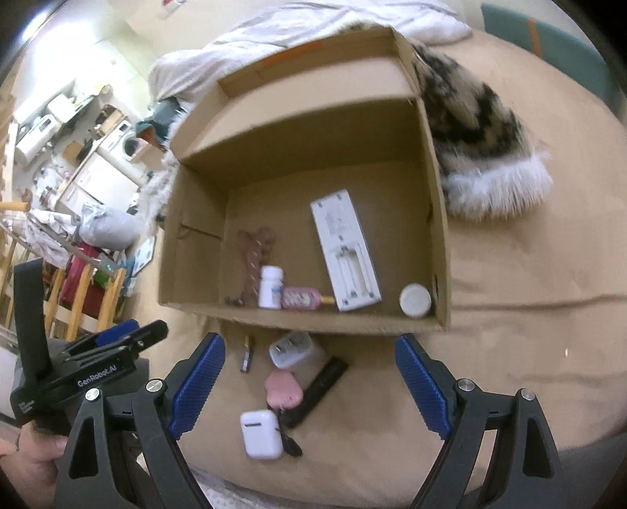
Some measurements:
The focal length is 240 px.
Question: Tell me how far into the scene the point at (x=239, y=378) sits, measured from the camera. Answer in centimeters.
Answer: 25.2 centimeters

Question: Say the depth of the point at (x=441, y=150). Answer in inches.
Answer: 9.2 inches

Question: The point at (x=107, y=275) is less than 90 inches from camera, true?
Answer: yep

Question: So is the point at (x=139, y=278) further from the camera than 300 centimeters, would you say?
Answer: nope

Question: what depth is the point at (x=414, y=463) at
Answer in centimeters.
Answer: 15.2 centimeters

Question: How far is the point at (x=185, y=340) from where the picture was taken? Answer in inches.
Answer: 12.0 inches

